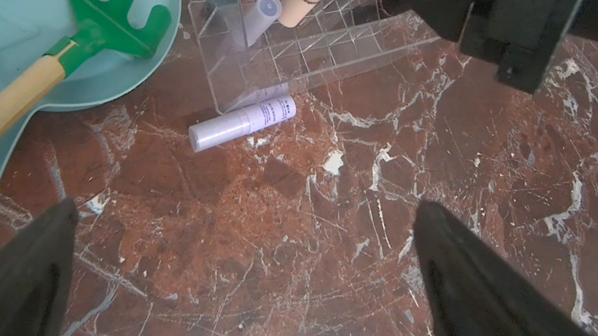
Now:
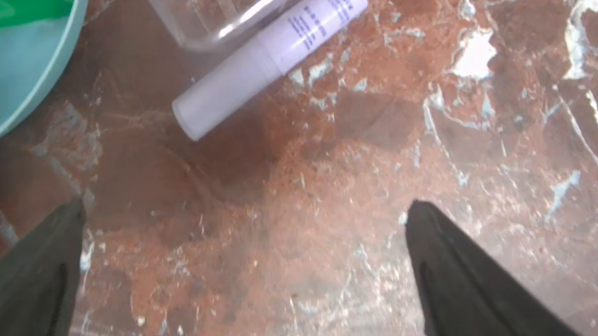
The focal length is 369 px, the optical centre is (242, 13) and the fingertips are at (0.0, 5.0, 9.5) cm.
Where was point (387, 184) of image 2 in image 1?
[281, 216]
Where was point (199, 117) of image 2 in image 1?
[205, 137]
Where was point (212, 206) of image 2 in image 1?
[187, 198]
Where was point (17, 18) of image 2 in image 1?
[115, 48]
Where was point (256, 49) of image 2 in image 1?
[242, 114]
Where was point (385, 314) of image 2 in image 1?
[265, 295]
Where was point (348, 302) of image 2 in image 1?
[248, 281]
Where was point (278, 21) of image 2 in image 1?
[255, 105]
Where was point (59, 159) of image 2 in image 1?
[106, 137]
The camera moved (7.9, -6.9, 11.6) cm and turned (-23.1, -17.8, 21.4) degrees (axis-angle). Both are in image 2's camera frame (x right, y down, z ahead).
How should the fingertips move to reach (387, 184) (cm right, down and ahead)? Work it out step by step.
Match in image 1: (281, 216)
Lens distortion: small
Without the rotation = (281, 216) rotated by (23.1, 17.8, -21.4) degrees = (438, 15)
Parallax in y = 15 − 184 = -169 px
Pixels from centre = 15 − 13 = 2 px
Depth = (focal length × move down − pixels from centre × move ahead) / parallax = (369 × (-6.9) − 2 × 11.6) / (-169) = (-2546.1 − 23.2) / (-169) = -2569.3 / (-169) = 15.2 cm
Right of the camera ≈ 6.0 cm
Down from the camera ≈ 6.6 cm
Offset = (right, down, depth) − fingertips = (6.0, 6.6, 15.2) − (0.0, 5.0, 9.5) = (6.0, 1.6, 5.7) cm
Between the fingers? no
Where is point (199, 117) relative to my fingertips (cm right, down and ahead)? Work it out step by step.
Match in image 1: (205, 137)
Lens distortion: small
Without the rotation = (205, 137) rotated by (23.1, 17.8, -21.4) degrees = (339, -29)
Parallax in y = -29 − 117 = -146 px
Pixels from centre = -29 − 13 = -42 px
Depth = (focal length × move down − pixels from centre × move ahead) / parallax = (369 × (-6.9) − (-42) × 11.6) / (-146) = (-2546.1 − (-487.2)) / (-146) = -2058.9 / (-146) = 14.1 cm
Right of the camera ≈ -1.6 cm
Down from the camera ≈ 3.7 cm
Offset = (right, down, depth) − fingertips = (-1.6, 3.7, 14.1) − (0.0, 5.0, 9.5) = (-1.6, -1.3, 4.6) cm
Between the fingers? no
